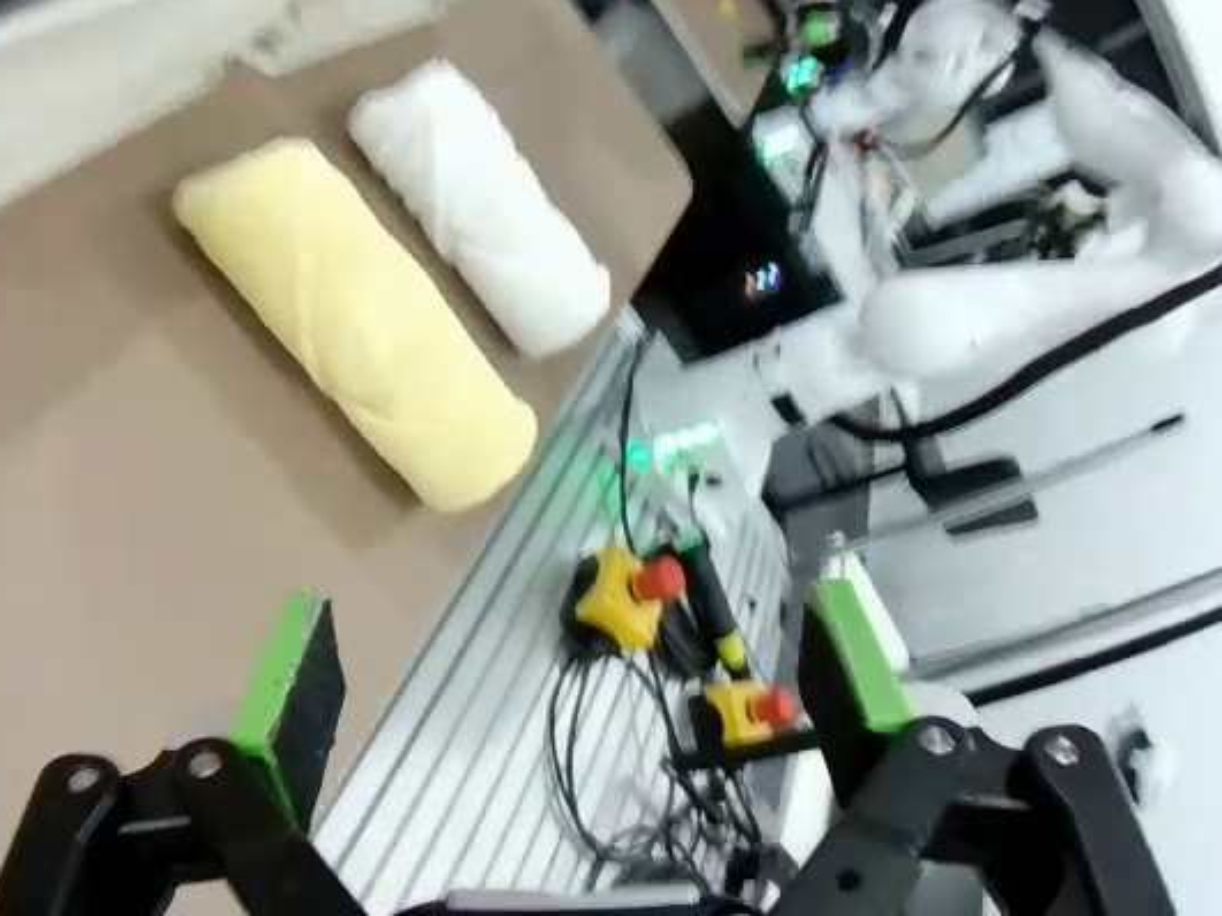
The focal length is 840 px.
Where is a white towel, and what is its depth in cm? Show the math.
Pixel: (429, 127)
Edge pixels: (395, 86), (582, 335)
Apparent size = sqrt((582 - 395)^2 + (335 - 86)^2) = 311 px
Physical size: about 20.6 cm
Depth = focal length * physical size / apparent size = 840 * 20.6 / 311 = 55.6 cm
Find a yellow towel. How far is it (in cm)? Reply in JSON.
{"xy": [275, 215], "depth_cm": 38.5}
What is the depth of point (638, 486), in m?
0.91
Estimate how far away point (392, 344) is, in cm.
41.2
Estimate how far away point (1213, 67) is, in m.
2.99
